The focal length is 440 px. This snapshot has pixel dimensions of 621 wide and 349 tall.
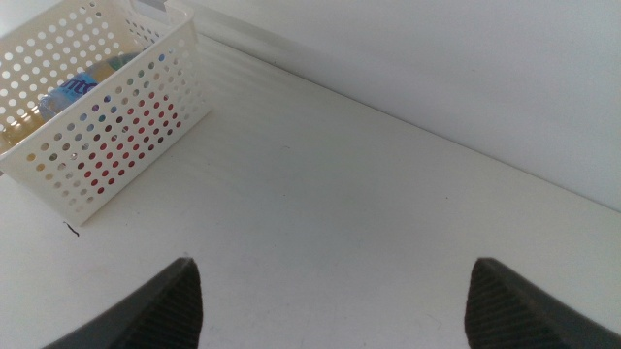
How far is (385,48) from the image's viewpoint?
503 millimetres

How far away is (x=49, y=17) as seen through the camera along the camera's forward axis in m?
0.530

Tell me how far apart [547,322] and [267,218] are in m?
0.418

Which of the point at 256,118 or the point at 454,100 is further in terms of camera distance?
the point at 256,118

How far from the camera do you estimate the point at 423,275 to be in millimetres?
437

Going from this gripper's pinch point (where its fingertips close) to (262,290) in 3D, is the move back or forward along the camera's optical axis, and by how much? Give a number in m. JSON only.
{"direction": "forward", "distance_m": 0.322}

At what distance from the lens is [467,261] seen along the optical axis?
1.454 ft

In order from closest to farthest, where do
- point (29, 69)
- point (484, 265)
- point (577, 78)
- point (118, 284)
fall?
point (484, 265) → point (577, 78) → point (118, 284) → point (29, 69)

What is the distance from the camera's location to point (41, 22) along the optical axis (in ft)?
1.719

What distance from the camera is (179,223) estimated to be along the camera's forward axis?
0.497m

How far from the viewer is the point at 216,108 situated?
1.995 ft

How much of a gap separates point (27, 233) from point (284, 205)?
29.7 centimetres

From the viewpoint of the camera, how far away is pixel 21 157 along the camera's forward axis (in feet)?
1.287

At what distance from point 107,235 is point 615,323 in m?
0.518

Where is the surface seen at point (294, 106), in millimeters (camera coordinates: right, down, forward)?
(-13, -97, 599)

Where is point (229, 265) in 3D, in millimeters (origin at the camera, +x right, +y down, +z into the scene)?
(-78, 93, 461)

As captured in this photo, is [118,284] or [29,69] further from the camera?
[29,69]

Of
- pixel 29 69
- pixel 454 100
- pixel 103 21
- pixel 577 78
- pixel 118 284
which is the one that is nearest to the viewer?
pixel 577 78

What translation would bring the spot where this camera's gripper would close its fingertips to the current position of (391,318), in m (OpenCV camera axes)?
(0.075, 0.101, 0.295)

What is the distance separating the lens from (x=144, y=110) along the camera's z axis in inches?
19.59

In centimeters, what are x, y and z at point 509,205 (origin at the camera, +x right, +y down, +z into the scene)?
(22.4, 3.1, 47.9)

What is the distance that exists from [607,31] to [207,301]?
427mm

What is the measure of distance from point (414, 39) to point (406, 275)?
24.9 cm

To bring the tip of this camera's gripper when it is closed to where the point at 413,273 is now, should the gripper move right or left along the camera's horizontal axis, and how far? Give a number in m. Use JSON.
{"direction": "right", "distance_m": 0.102}

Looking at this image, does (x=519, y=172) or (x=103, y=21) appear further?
(x=103, y=21)

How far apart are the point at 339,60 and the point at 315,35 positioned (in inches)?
1.70

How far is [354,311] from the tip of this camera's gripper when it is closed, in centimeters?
31.9
